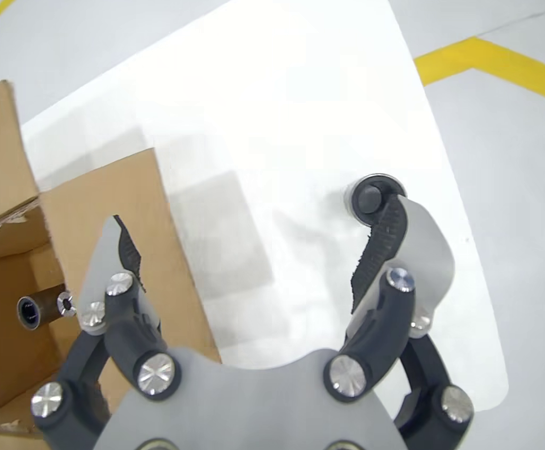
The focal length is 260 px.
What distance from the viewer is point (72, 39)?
1.083 metres

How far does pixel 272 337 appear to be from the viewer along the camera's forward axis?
355 mm

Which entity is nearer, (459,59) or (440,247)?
(440,247)

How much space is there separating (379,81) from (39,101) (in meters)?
1.716

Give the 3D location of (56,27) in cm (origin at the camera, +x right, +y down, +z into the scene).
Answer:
(-114.1, -103.1, 110.2)

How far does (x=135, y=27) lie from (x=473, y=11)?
133.5 centimetres

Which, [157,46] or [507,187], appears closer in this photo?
[157,46]

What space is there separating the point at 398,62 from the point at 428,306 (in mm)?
301

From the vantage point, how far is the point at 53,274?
417 mm

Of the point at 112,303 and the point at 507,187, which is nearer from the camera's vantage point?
the point at 112,303

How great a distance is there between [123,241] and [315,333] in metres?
0.299

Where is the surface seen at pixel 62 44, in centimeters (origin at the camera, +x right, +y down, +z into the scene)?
(-108.2, -92.1, 110.0)

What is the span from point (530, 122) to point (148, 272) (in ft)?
3.683

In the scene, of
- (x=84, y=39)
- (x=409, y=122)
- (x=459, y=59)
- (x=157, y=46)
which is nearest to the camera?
(x=409, y=122)

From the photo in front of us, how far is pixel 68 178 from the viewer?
1.299 ft

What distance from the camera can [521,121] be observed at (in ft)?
2.423

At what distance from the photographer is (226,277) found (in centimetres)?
35.8

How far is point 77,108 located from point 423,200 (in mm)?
532

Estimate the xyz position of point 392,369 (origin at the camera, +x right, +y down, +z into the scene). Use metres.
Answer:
(0.148, 0.180, 0.325)

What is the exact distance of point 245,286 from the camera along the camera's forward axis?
0.354 metres

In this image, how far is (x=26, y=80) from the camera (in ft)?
3.893

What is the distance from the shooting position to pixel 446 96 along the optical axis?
30.77 inches

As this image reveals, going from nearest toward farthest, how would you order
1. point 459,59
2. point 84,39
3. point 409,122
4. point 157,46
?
1. point 409,122
2. point 157,46
3. point 459,59
4. point 84,39
